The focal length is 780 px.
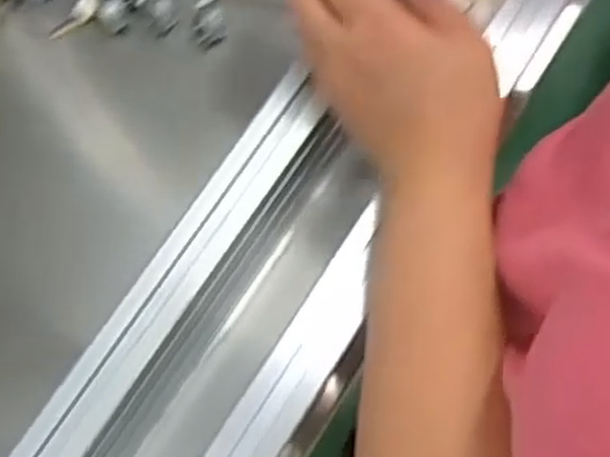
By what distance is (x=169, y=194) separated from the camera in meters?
1.075

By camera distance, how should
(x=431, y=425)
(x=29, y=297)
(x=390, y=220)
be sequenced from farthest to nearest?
(x=29, y=297), (x=390, y=220), (x=431, y=425)

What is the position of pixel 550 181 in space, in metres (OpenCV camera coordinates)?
(0.112, -0.022, 0.362)

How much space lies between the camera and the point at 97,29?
55.7 centimetres

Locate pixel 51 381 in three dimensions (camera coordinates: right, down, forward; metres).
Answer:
(-0.349, 0.210, 1.067)

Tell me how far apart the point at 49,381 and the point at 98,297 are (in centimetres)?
13.1

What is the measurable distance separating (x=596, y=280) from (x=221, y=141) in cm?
84.2

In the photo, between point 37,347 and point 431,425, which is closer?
point 431,425

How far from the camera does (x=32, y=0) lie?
559mm

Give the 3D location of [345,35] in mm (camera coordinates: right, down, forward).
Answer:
(19, -89, 360)

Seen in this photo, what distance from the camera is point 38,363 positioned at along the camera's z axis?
106.3cm

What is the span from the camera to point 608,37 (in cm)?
144.1

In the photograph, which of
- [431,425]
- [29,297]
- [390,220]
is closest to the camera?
[431,425]

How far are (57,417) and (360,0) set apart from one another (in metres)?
0.241

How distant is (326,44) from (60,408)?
21.6 cm

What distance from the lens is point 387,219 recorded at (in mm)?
374

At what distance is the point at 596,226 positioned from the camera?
284 millimetres

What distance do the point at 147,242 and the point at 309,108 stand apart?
0.726 m

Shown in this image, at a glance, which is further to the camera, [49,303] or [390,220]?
[49,303]

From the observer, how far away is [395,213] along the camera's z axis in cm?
37.3

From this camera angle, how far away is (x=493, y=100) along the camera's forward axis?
14.03 inches

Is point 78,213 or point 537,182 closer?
point 537,182
